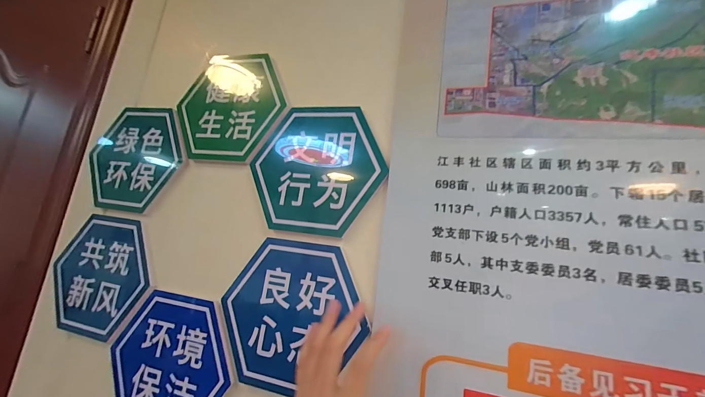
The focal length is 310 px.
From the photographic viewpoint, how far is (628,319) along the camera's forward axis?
29.8 centimetres

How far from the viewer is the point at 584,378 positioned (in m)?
0.29

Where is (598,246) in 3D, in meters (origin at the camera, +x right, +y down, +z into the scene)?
(0.248, 0.048, 0.315)

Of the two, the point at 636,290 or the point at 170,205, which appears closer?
the point at 636,290

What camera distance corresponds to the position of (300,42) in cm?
59.7

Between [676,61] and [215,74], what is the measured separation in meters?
0.60

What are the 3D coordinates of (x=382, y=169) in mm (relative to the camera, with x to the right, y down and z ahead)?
(38, -37, 395)

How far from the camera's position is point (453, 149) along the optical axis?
0.38 metres

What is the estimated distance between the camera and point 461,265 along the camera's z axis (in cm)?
34.6

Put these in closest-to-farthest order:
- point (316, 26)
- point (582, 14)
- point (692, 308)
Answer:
point (692, 308)
point (582, 14)
point (316, 26)

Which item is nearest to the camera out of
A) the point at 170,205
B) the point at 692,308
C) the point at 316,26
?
the point at 692,308

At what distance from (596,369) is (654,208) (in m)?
0.17

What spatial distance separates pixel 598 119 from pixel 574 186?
8.1 centimetres

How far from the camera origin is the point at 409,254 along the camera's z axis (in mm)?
364

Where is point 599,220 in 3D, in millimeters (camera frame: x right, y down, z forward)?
(253, 23, 319)

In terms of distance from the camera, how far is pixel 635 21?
1.146ft

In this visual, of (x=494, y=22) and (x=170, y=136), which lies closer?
(x=494, y=22)

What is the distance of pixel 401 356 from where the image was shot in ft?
1.13

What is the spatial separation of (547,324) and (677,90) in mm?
279

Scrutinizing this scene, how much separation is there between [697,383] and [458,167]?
283 millimetres

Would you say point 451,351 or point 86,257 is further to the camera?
point 86,257

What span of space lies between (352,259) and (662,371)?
0.31 m

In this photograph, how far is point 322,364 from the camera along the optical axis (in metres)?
0.28
